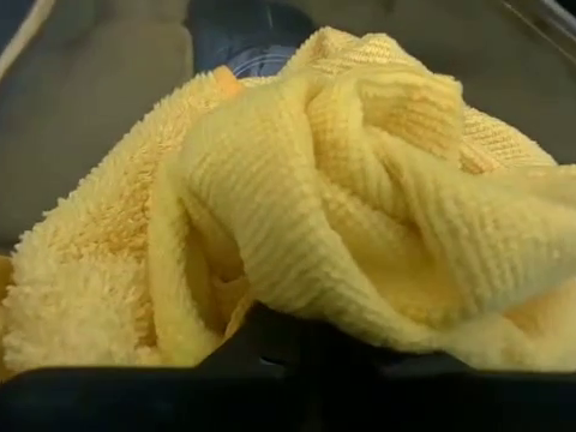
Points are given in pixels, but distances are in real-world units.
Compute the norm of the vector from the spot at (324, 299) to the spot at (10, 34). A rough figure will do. 133 millimetres
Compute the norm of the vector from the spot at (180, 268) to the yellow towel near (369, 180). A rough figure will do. 45 millimetres
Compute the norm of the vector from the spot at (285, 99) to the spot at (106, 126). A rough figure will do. 78 millimetres
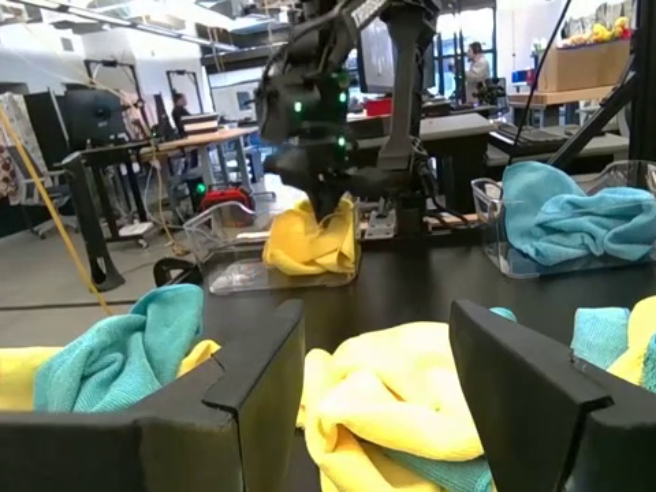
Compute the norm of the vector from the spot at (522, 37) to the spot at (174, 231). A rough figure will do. 3723 millimetres
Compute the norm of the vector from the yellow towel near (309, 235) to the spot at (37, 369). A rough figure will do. 370 millimetres
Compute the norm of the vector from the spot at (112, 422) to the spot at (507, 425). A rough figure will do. 67 millimetres
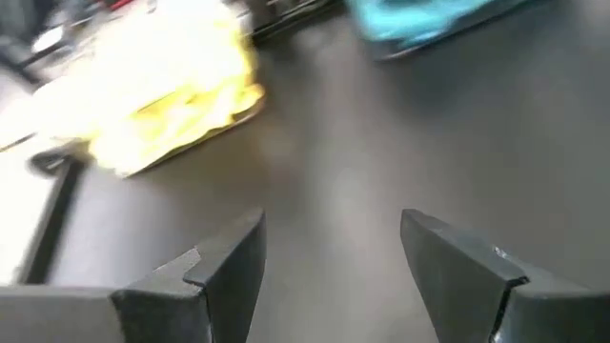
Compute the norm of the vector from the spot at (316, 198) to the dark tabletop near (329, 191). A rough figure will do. 14 millimetres
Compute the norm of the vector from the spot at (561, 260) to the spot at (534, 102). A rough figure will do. 136 millimetres
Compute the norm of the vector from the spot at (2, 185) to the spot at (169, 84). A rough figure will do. 445 millimetres
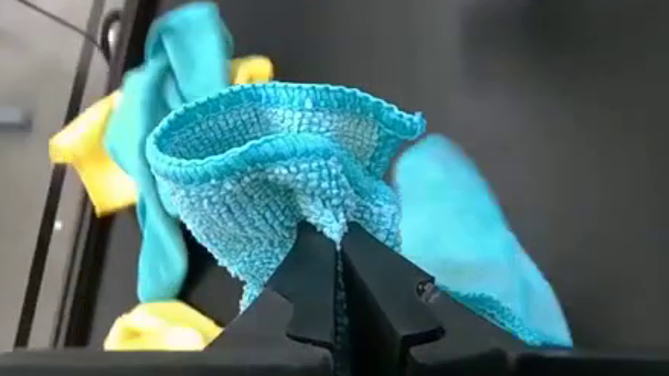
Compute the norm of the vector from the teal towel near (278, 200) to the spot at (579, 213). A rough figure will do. 282 millimetres
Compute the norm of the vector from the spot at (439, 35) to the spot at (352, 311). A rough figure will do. 345 millimetres
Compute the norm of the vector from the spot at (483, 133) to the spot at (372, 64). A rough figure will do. 106 millimetres
